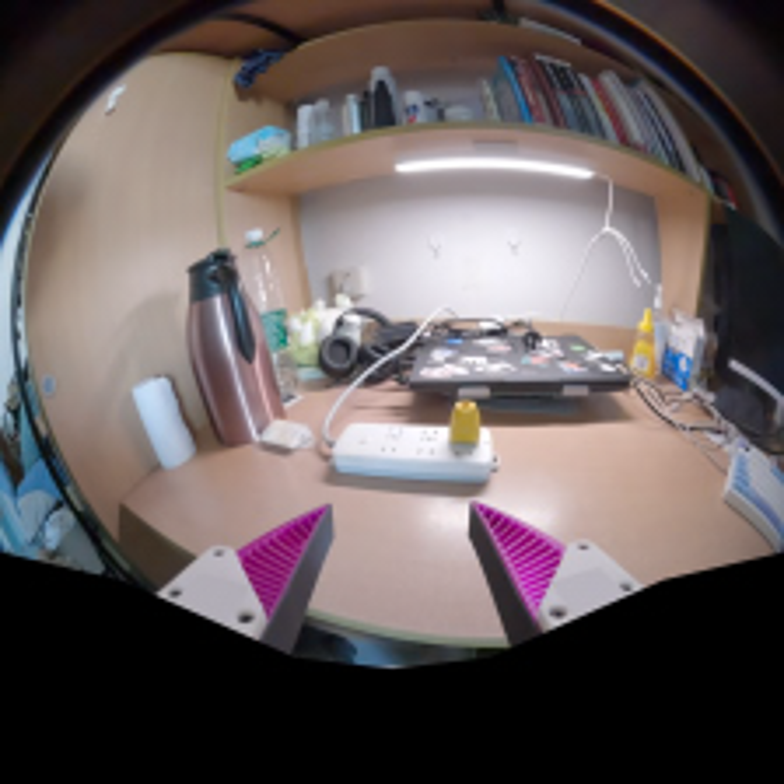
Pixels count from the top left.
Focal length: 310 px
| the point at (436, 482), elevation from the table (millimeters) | 0 |
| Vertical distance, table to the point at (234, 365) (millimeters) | 119 |
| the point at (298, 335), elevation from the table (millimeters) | 93 |
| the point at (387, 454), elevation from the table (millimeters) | 29 |
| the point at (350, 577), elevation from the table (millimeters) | 0 |
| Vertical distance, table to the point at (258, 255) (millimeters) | 273 |
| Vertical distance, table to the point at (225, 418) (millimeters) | 47 |
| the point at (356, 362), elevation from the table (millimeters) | 41 |
